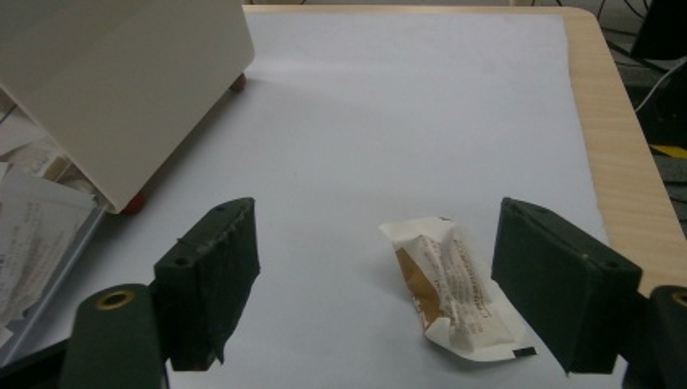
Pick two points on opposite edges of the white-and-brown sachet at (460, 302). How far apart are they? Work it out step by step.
Actual size ≈ 5.9 cm
Opposite edges: (418, 219), (489, 360)
Size in pixels = √((489 - 418)² + (360 - 219)²) = 158 px
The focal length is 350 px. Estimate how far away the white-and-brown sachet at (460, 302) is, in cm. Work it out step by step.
Depth = focal length × actual size / size in pixels = 350 × 5.9 / 158 = 13.1 cm
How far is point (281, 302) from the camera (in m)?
0.16
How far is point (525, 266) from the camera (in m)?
0.09
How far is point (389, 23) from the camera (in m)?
0.32
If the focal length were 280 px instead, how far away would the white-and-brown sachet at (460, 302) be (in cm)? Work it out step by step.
Depth = focal length × actual size / size in pixels = 280 × 5.9 / 158 = 10.5 cm
